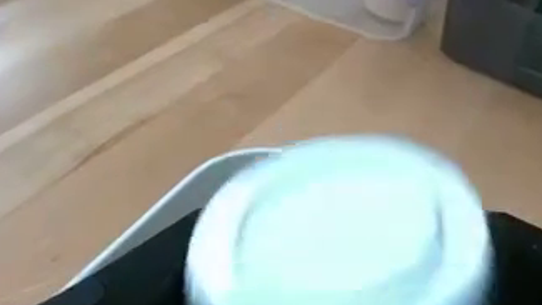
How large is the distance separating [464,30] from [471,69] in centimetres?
2.7

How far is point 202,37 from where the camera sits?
35.6cm

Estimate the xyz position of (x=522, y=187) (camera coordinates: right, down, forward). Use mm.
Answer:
(126, 18, 267)

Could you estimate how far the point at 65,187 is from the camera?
0.797ft

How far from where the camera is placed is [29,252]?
0.215 meters

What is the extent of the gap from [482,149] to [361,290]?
0.232m

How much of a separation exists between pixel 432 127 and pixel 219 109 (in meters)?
0.119

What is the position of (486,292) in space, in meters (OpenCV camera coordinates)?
(0.033, 0.022, 0.083)

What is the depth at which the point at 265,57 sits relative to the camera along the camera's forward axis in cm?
34.2

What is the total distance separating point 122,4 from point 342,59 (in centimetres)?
16.1

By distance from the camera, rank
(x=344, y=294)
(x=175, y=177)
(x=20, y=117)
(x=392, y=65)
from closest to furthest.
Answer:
1. (x=344, y=294)
2. (x=175, y=177)
3. (x=20, y=117)
4. (x=392, y=65)

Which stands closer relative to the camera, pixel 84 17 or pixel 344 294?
pixel 344 294

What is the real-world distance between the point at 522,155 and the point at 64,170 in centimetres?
23.4

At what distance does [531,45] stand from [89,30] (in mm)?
273

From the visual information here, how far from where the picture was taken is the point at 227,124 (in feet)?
0.942

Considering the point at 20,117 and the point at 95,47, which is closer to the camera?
the point at 20,117

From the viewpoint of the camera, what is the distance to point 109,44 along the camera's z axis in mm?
341

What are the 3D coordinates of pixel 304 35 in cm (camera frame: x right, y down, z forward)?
(2.3, -8.0, 36.9)

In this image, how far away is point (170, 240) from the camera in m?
0.088

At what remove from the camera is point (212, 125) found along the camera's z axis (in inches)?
11.21

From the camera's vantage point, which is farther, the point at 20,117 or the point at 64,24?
the point at 64,24

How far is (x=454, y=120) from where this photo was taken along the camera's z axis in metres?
0.307

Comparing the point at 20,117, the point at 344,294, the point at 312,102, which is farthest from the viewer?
the point at 312,102
